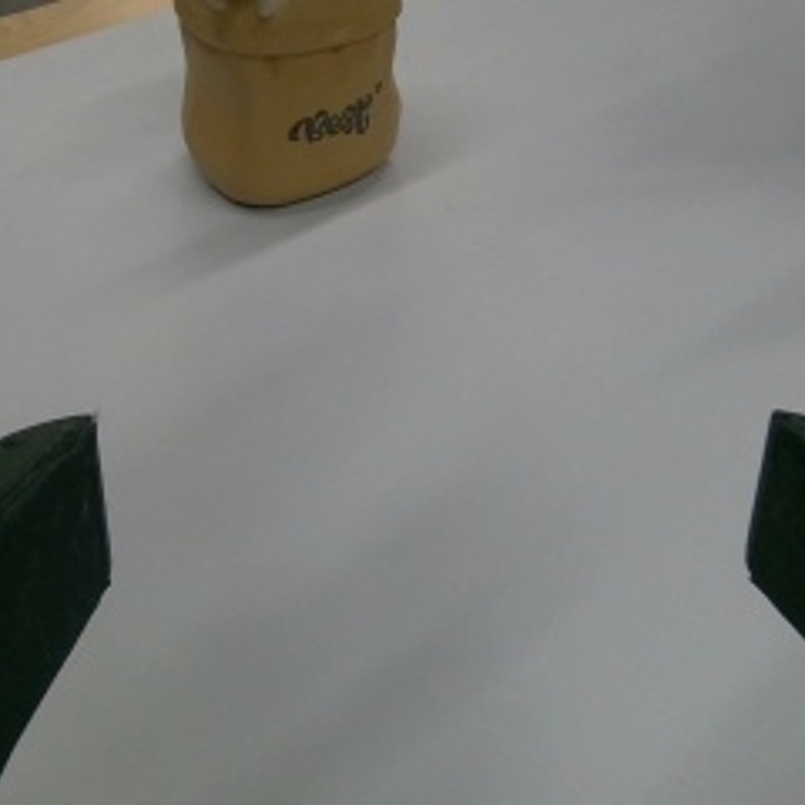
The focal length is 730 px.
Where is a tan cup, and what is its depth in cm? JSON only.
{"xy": [290, 85], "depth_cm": 24.2}
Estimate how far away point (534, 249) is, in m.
0.265
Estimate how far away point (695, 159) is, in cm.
30.0
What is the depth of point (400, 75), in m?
0.343
